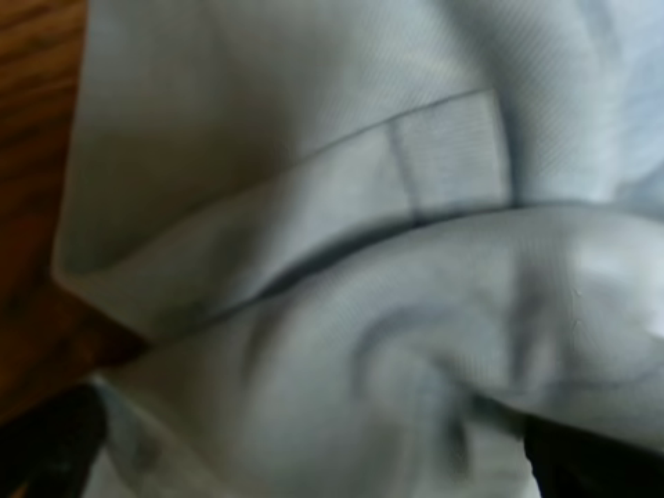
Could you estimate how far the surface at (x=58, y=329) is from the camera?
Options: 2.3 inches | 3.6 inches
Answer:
3.6 inches
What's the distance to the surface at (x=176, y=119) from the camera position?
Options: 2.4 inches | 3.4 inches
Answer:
3.4 inches
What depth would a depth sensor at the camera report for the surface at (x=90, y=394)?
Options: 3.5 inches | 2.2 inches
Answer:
3.5 inches
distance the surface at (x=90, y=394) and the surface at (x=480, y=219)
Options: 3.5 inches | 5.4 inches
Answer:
3.5 inches
